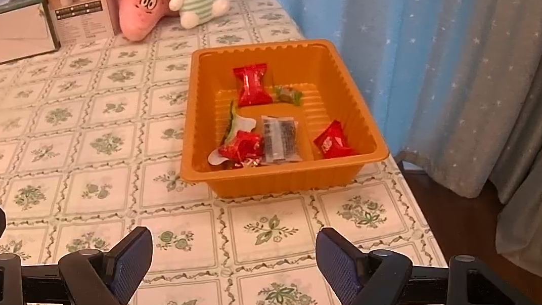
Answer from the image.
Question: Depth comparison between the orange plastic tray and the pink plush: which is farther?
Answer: The pink plush is farther.

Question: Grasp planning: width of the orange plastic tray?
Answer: It measures about 0.217 meters.

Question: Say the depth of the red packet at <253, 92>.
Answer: 0.553 meters, roughly.

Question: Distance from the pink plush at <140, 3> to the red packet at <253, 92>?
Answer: approx 0.378 meters

